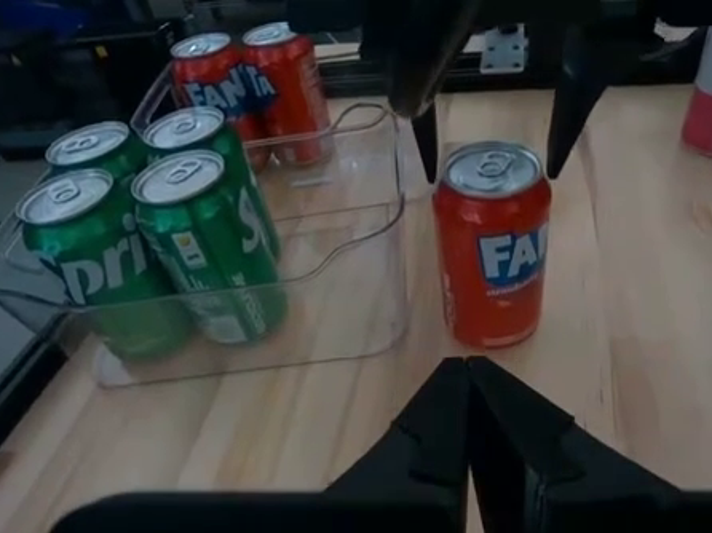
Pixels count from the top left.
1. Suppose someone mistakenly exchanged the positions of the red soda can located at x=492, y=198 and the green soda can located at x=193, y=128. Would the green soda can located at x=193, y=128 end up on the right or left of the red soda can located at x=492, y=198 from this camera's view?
Right
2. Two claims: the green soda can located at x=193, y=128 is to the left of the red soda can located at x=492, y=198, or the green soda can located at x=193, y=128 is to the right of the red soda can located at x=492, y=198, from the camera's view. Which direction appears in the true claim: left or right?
Left
